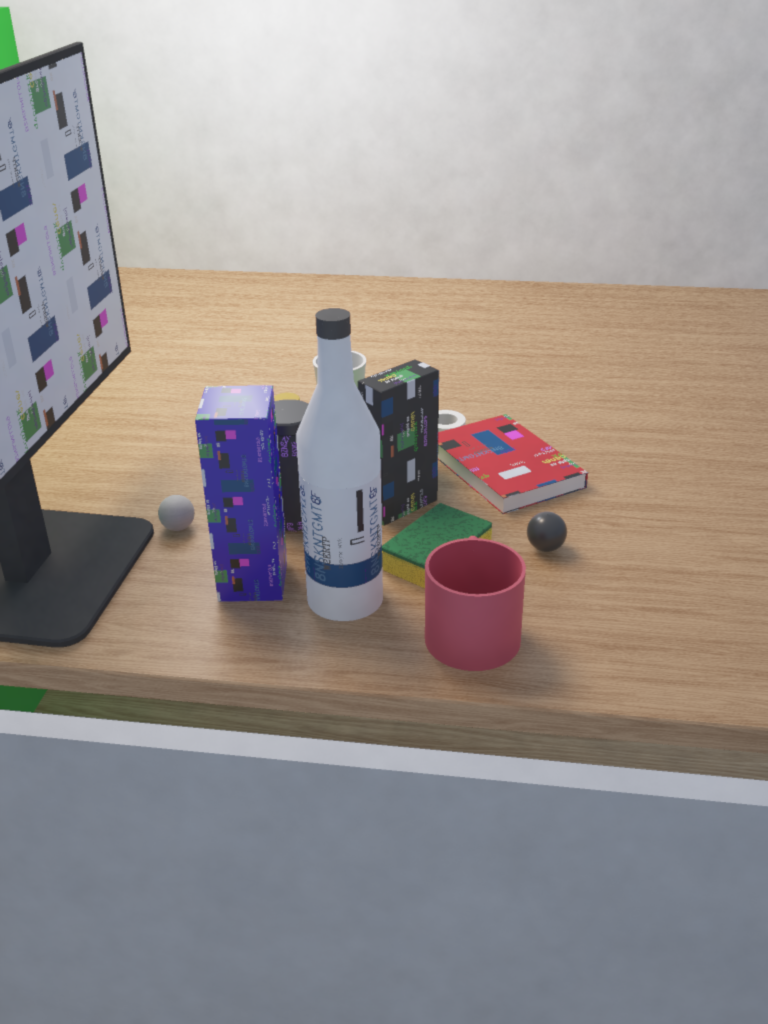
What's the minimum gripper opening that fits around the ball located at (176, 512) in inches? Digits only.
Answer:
1.5
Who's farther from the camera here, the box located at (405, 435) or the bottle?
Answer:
box
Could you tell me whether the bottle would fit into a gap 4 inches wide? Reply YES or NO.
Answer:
YES
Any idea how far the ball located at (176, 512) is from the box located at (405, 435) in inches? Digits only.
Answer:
10.3
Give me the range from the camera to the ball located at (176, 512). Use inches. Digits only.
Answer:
44.6
